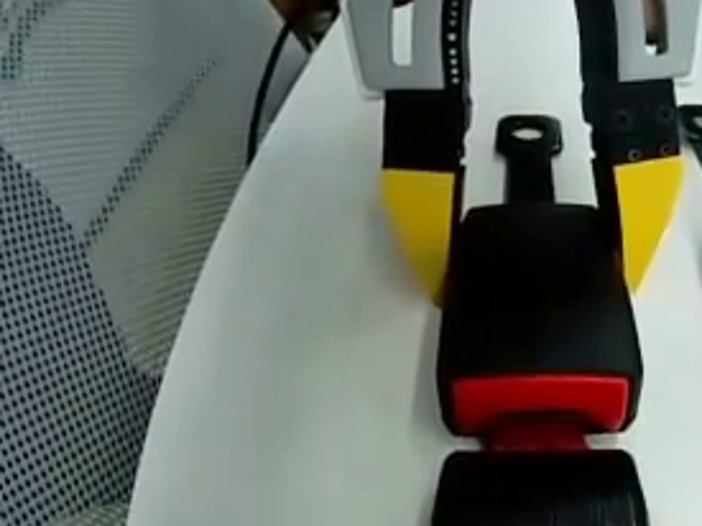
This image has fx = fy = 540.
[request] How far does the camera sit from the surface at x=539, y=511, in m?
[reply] Maybe 0.106m.
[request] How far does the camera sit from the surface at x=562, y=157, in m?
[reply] Maybe 0.214m.
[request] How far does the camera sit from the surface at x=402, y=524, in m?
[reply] Maybe 0.134m.
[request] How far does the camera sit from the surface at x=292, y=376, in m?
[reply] Maybe 0.177m.
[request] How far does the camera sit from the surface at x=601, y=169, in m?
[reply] Maybe 0.143m.
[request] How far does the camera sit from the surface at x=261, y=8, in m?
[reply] Maybe 0.319m.
